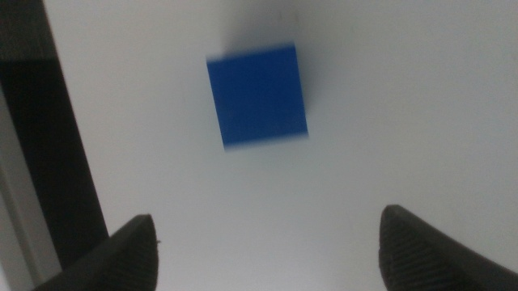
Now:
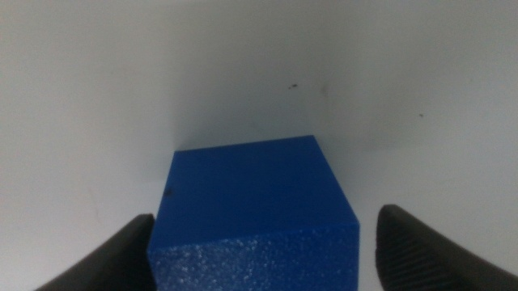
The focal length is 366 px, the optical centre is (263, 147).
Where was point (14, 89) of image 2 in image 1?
[154, 39]
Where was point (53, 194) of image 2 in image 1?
[167, 98]
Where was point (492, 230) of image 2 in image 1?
[431, 121]
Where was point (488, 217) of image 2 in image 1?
[425, 111]
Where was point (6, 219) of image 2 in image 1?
[142, 114]
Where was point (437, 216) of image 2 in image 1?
[389, 110]
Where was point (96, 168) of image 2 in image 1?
[189, 82]
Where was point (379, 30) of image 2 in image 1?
out of view
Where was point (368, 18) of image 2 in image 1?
out of view
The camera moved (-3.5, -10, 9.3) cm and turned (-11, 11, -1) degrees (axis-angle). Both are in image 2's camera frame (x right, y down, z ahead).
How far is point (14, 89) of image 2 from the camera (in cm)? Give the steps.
Match in image 1: (154, 39)
Lens distortion: small
Corrected for the turn = (154, 39) rotated by (11, -11, 1) degrees = (61, -60)
Shift in y = -60 - 89 = -149 px
Pixels from centre = -60 - 147 = -207 px
Depth = (focal length * move down - pixels from centre * move ahead) / shift = (366 * (-10) - (-207) * 9.3) / (-149) = (-3660 - (-1925.1)) / (-149) = -1734.9 / (-149) = 11.6 cm
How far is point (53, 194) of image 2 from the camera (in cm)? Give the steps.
Match in image 1: (167, 98)
Lens distortion: small
Corrected for the turn = (167, 98) rotated by (11, -11, 1) degrees = (81, 14)
Shift in y = 14 - 194 = -180 px
Pixels from centre = 14 - 147 = -133 px
Depth = (focal length * move down - pixels from centre * move ahead) / shift = (366 * (-10) - (-133) * 9.3) / (-180) = (-3660 - (-1236.9)) / (-180) = -2423.1 / (-180) = 13.5 cm
